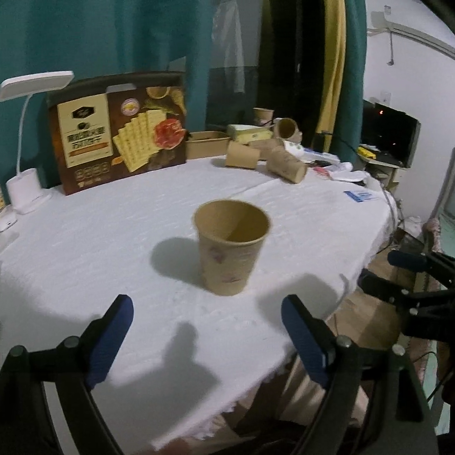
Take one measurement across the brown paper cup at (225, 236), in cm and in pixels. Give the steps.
True size ≈ 9.8 cm
Endpoints: (205, 285), (240, 201)
Size in pixels = √((240 − 205)² + (285 − 201)²) = 91 px
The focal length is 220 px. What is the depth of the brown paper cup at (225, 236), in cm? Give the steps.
Distance from the camera = focal length × true size ÷ size in pixels = 220 × 9.8 ÷ 91 = 23.7 cm
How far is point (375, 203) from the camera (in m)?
0.425
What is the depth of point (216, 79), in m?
1.215
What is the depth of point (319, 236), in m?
0.319
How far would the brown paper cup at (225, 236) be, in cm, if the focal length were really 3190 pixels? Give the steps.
Distance from the camera = focal length × true size ÷ size in pixels = 3190 × 9.8 ÷ 91 = 343.5 cm
